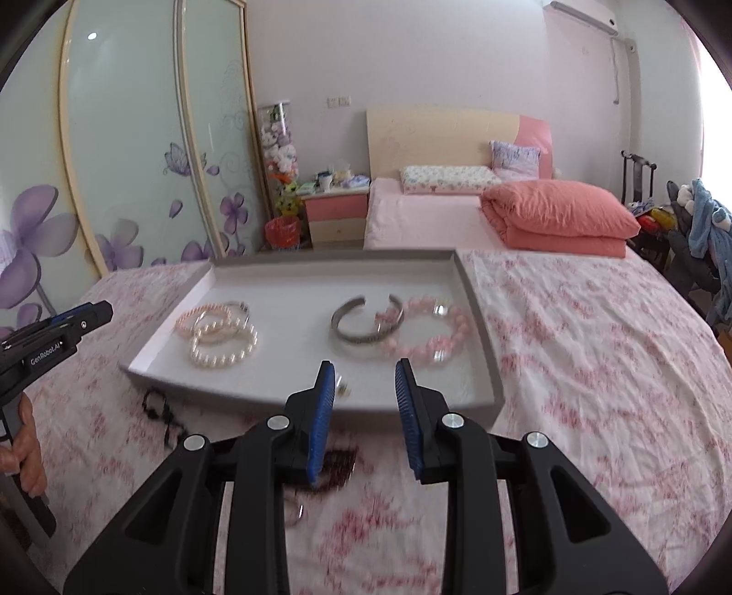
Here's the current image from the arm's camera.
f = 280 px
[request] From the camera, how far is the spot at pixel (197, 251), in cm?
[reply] 135.6
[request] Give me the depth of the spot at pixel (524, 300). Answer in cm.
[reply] 27.3
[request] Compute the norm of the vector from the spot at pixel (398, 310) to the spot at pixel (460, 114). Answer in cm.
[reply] 207.7
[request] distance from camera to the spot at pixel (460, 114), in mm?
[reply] 1676
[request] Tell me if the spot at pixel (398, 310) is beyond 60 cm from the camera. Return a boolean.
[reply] False
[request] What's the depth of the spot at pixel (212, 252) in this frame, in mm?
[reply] 1505
